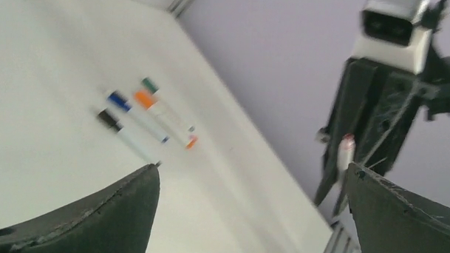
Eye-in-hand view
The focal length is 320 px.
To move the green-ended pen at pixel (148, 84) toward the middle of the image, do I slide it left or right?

right

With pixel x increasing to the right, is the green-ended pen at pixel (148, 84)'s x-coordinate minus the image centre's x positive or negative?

negative

